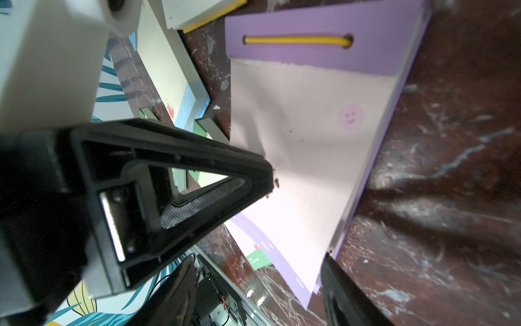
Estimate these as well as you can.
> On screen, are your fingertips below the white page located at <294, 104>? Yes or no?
Yes.
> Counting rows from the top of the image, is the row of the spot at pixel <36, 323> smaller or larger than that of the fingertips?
The row number is larger for the spot at pixel <36, 323>.
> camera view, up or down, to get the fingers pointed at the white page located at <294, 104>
That's a move up.
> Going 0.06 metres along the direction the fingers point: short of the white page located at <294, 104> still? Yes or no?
no
